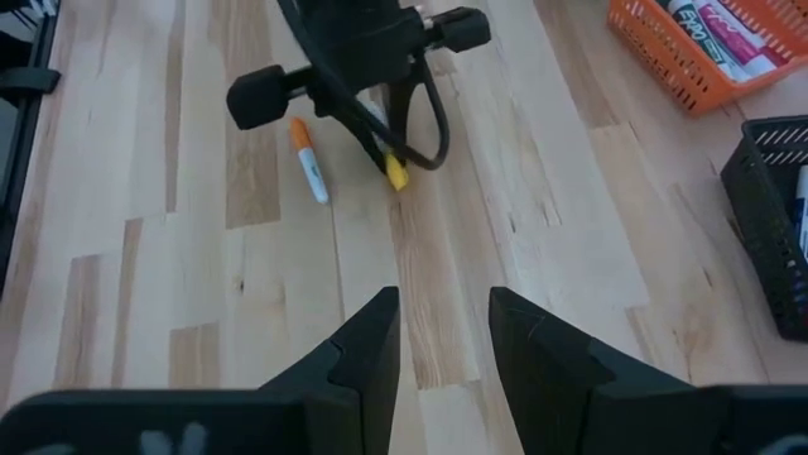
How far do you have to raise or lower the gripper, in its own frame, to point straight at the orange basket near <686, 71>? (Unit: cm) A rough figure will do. Go 6cm up.
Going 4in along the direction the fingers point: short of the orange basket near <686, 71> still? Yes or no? yes
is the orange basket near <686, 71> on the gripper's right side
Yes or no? yes
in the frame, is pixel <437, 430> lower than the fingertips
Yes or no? Yes.
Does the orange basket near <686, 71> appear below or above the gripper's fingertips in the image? In the image, the orange basket near <686, 71> is above the gripper's fingertips.
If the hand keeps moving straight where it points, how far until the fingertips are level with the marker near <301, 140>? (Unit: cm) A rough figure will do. 26cm from the fingertips.
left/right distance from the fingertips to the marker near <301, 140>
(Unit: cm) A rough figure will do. Around 10cm to the left.
